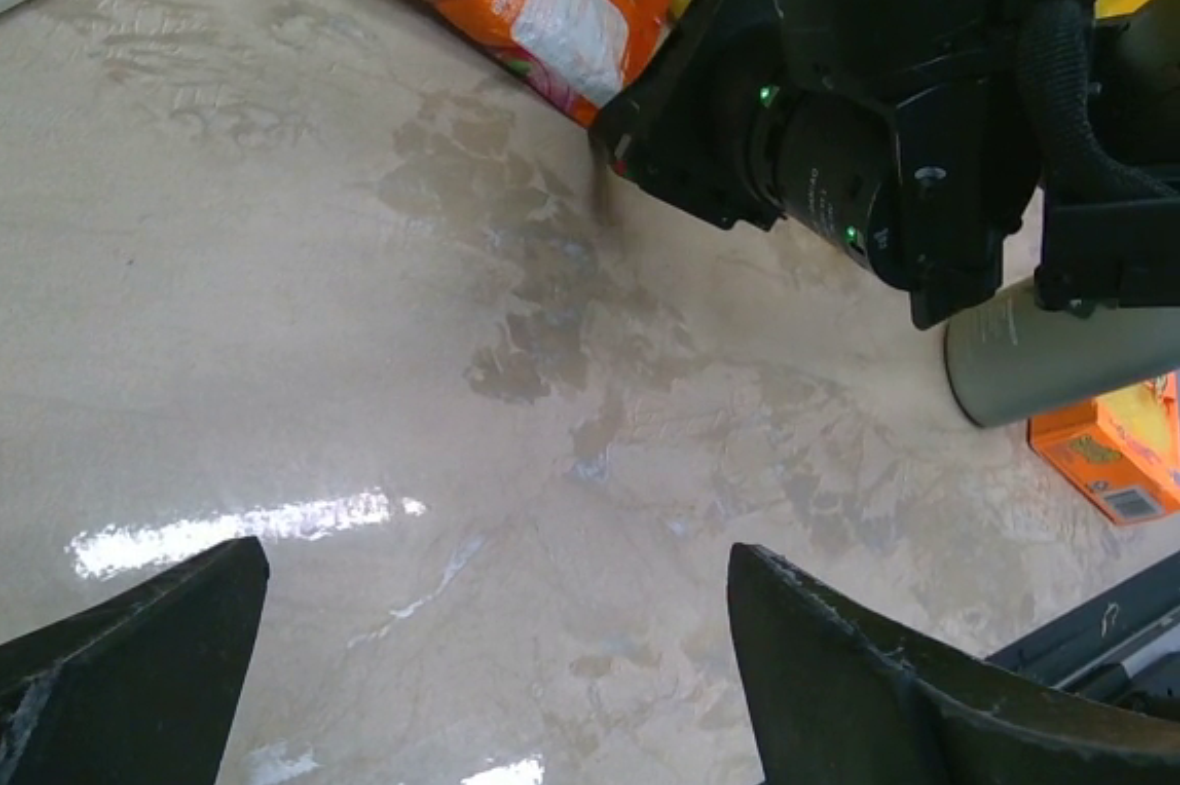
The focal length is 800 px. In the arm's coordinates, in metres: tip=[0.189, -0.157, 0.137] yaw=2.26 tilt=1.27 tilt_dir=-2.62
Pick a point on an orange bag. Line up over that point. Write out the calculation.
Orange bag: pixel (558, 3)
Spot straight below the gripper: (311, 643)
Offset right in the picture ≈ 0.072 m
Offset up in the picture ≈ 0.284 m
Picture right, in the arm's axes = (cos(yaw), sin(yaw)) = (cos(2.26), sin(2.26)) = (-0.636, 0.772)
Picture up, in the arm's axes = (-sin(yaw), cos(yaw)) = (-0.772, -0.636)
Move = offset right × picture right + offset up × picture up = 0.072 × (-0.636, 0.772) + 0.284 × (-0.772, -0.636) = (-0.265, -0.125) m
New position = tip + move = (0.189, -0.157) + (-0.265, -0.125) = (-0.076, -0.282) m
Distance to move = √((-0.265)² + (-0.125)²) = 0.293 m
Lined up to begin with (within 0.02 m)? 0.293 ≥ 0.02, so no
